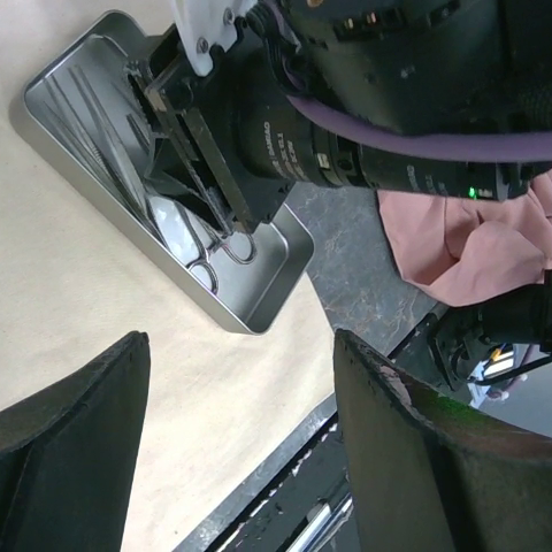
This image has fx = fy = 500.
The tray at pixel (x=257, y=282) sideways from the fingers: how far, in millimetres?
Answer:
11 millimetres right
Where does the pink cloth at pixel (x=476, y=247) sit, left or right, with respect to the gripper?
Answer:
right
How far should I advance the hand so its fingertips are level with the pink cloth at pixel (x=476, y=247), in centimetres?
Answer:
approximately 24.2 centimetres
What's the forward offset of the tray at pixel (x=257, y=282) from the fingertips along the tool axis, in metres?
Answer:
approximately 0.145 metres
